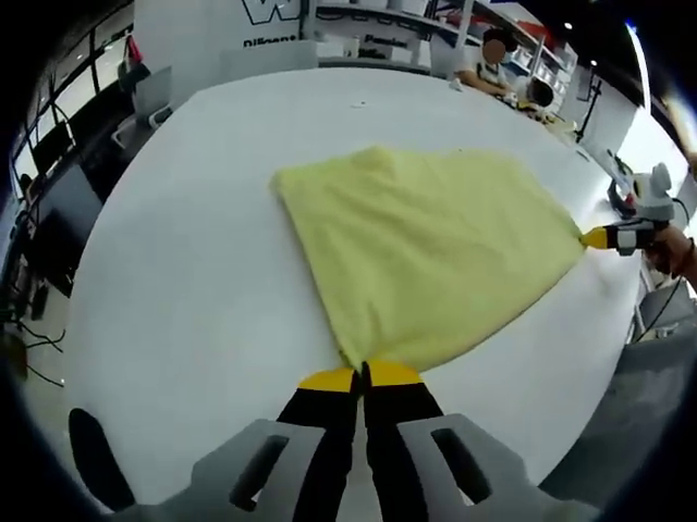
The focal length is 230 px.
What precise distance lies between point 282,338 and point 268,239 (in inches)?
3.18

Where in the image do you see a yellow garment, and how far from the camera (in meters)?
(430,250), 0.171 meters

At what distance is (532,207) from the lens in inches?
9.32

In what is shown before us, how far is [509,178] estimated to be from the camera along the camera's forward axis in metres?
0.27

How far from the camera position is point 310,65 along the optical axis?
744 millimetres

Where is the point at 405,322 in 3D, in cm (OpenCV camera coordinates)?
(3.2, 3.8, 13.7)

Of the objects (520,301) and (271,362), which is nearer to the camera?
(271,362)

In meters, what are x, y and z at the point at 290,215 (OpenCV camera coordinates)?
(-0.054, -0.039, 0.190)

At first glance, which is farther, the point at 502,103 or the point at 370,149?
the point at 502,103

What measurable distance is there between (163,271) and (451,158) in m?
0.35

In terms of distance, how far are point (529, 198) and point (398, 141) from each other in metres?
0.21

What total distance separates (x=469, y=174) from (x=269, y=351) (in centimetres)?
28.4

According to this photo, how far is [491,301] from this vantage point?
150mm

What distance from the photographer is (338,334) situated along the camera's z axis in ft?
0.43

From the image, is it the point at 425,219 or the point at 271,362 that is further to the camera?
the point at 425,219

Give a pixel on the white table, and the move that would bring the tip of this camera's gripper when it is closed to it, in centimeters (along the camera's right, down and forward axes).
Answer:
(196, 261), offset (-12.6, -5.0, 3.3)

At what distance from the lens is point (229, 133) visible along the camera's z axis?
0.29 m

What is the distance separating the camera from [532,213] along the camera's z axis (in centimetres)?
22.8

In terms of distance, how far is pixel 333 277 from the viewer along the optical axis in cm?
15.2
